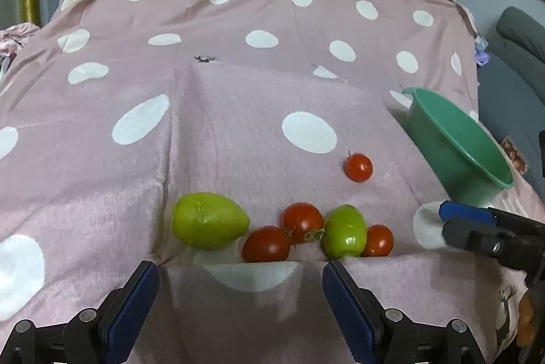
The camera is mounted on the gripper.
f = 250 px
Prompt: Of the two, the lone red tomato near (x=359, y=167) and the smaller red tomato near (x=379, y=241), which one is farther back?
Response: the lone red tomato

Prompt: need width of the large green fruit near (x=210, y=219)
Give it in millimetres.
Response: approx. 50 millimetres

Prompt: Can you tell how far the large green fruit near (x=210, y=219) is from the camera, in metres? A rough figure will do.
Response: approx. 0.15 metres

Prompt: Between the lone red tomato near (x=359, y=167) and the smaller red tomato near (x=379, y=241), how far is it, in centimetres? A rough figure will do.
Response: approx. 9 centimetres

